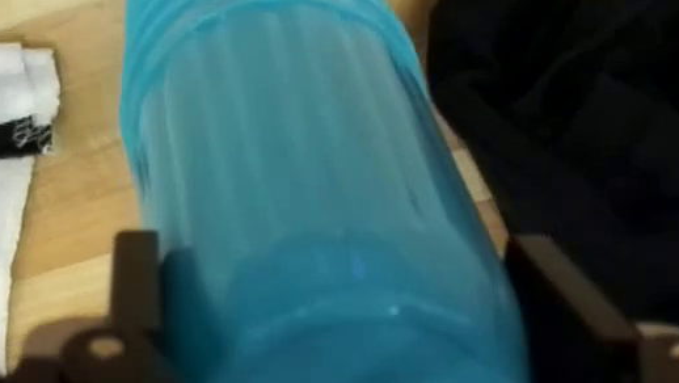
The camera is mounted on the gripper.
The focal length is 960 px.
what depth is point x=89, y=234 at 38.4 centimetres.
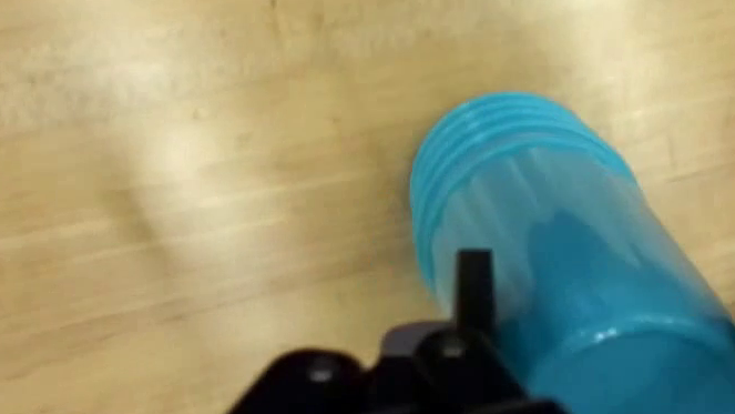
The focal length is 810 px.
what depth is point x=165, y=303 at 31.4 centimetres.
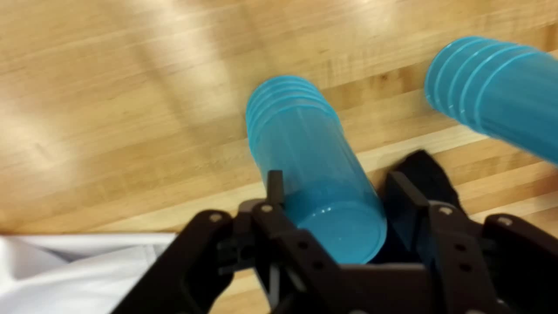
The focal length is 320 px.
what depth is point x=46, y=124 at 27.8 centimetres.
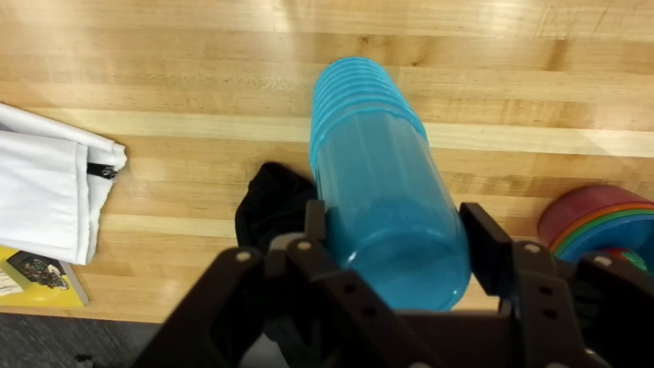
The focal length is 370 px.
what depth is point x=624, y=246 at 35.8 centimetres.
